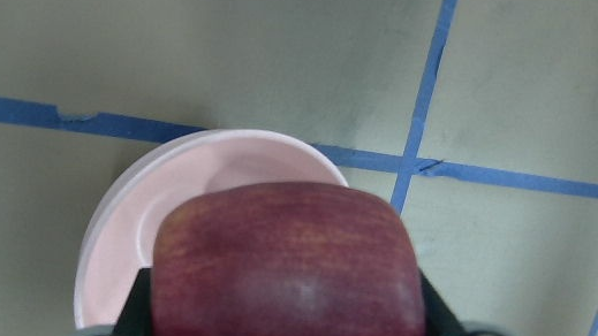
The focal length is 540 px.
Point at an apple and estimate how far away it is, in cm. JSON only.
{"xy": [289, 307], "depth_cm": 11.5}
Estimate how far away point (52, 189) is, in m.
0.22
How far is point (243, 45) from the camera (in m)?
0.24
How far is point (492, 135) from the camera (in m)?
0.32
